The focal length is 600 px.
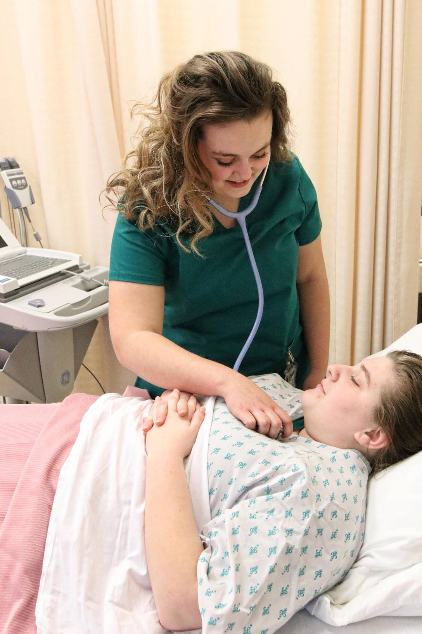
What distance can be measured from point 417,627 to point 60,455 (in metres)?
0.70

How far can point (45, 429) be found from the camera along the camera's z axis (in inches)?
48.8

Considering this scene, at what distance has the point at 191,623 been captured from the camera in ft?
3.19

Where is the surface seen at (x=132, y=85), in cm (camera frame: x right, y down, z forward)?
(-29, -87, 224)

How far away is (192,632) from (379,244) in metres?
1.57

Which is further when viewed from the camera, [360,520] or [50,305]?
[50,305]

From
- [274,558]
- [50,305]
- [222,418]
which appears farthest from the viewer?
[50,305]

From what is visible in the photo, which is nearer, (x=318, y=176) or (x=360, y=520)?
(x=360, y=520)

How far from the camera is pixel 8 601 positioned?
102 cm

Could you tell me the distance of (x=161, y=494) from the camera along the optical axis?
105cm

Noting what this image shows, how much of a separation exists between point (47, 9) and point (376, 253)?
4.94ft

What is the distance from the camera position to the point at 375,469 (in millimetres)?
1227

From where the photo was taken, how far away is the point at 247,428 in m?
1.17

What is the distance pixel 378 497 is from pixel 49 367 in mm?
1228

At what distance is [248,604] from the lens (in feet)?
3.05

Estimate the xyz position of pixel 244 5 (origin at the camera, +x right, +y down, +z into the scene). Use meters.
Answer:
(0.12, -1.13, 2.17)

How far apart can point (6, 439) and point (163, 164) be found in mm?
670

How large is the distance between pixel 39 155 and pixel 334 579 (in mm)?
1895

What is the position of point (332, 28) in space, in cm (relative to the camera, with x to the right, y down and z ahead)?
(43, -103, 213)

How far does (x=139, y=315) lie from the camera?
53.3 inches

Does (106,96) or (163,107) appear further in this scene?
(106,96)

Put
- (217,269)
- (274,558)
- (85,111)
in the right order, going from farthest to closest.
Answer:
(85,111) > (217,269) > (274,558)

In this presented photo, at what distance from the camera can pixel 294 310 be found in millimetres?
1610
